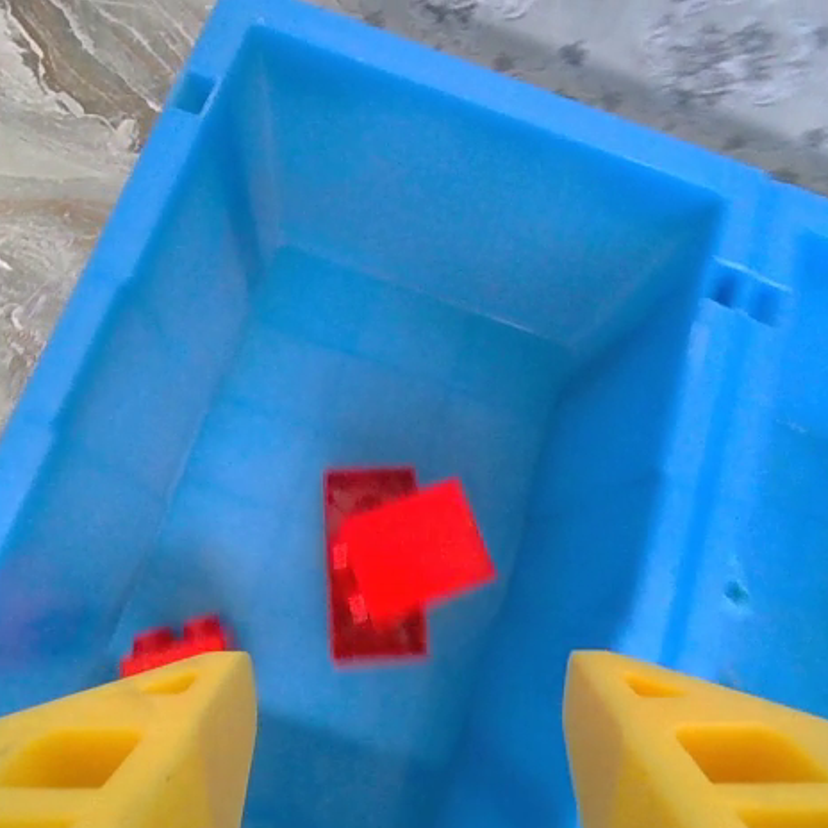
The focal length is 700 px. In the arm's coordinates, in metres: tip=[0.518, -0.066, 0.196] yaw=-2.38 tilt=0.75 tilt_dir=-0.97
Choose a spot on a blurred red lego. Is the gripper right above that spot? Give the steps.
Blurred red lego: pixel (414, 539)
Spot straight below the gripper: (344, 657)
Error right in the picture ≈ 0.018 m
Error up in the picture ≈ 0.034 m
Picture right, in the arm's axes = (cos(yaw), sin(yaw)) = (cos(-2.38), sin(-2.38)) = (-0.724, -0.690)
Picture up, in the arm's axes = (-sin(yaw), cos(yaw)) = (0.690, -0.724)
Move = error right × picture right + error up × picture up = 0.018 × (-0.724, -0.690) + 0.034 × (0.690, -0.724) = (0.010, -0.037) m
New position = tip + move = (0.518, -0.066) + (0.010, -0.037) = (0.528, -0.103) m
Length of the move = √(0.010² + (-0.037)²) = 0.038 m
Lined up (within 0.02 m)? 0.038 ≥ 0.02, so no
